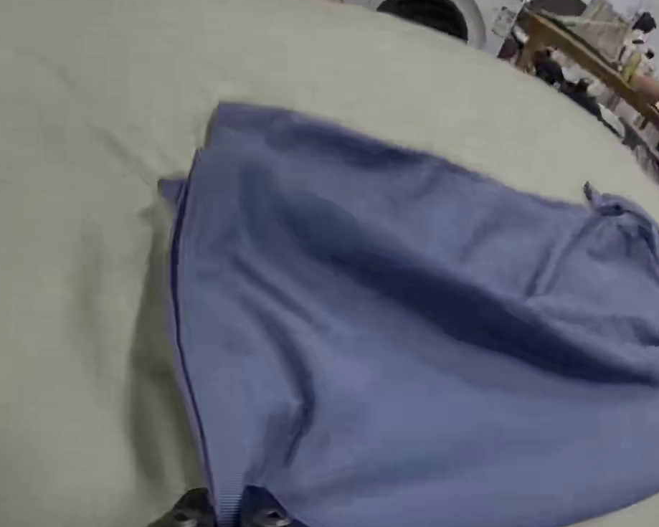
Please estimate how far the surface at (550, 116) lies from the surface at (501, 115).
roughly 28.0cm
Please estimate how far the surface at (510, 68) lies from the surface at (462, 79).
roughly 52.8cm
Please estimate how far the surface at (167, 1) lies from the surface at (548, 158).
roughly 54.0cm
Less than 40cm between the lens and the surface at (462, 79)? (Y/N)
N
